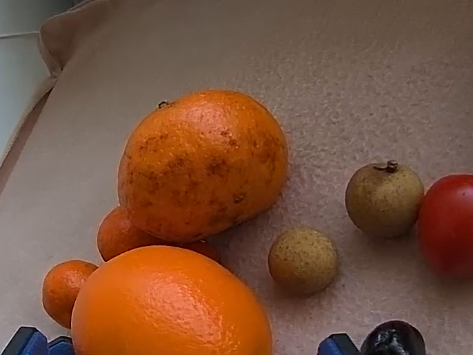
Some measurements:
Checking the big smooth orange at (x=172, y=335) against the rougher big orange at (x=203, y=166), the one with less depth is the big smooth orange.
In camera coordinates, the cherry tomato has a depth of 10.7 cm.
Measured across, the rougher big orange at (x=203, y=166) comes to 7.0 cm.
